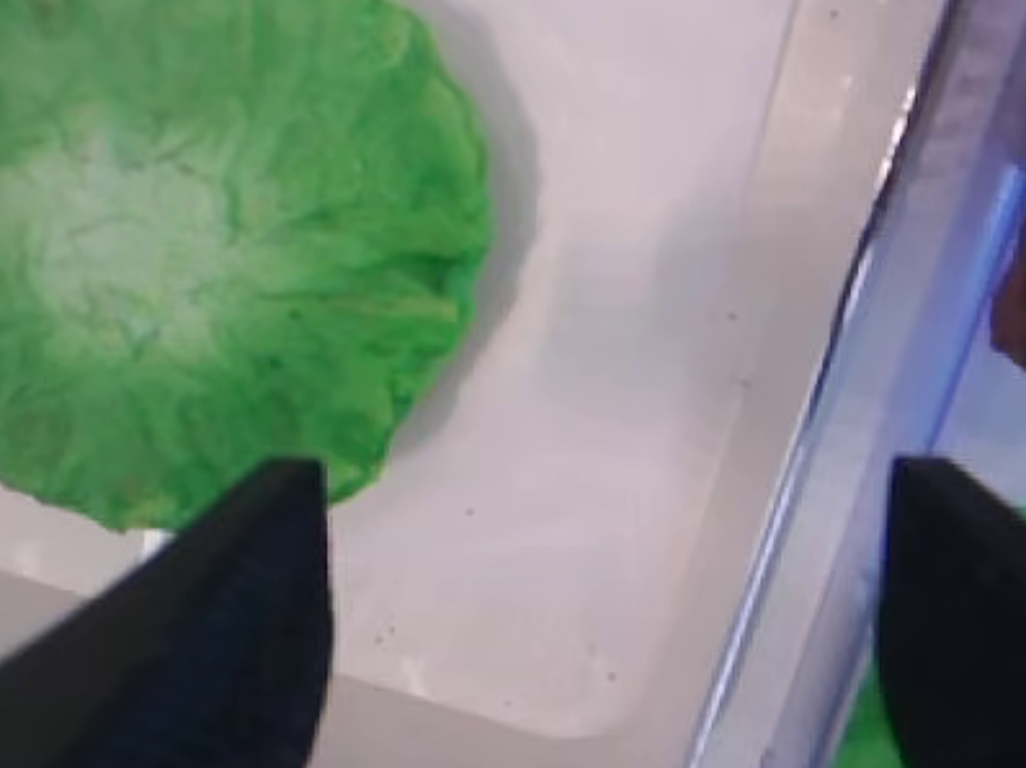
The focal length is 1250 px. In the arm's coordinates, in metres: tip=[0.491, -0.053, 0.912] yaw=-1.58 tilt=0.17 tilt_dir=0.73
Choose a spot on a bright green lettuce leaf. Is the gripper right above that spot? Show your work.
Bright green lettuce leaf: at (168, 204)
Where the gripper would land: (674, 254)
Offset right in the image ≈ -0.092 m
Offset up in the image ≈ 0.011 m
Image right, in the arm's axes = (cos(yaw), sin(yaw)) = (cos(-1.58), sin(-1.58)) = (-0.009, -1.000)
Image up, in the arm's axes = (-sin(yaw), cos(yaw)) = (1.000, -0.009)
Move = offset right × image right + offset up × image up = -0.092 × (-0.009, -1.000) + 0.011 × (1.000, -0.009) = (0.012, 0.092) m
Target = tip + move = (0.491, -0.053) + (0.012, 0.092) = (0.503, 0.039) m
Distance to move = √(0.012² + 0.092²) = 0.093 m
Lined up (within 0.02 m)? 0.093 ≥ 0.02, so no
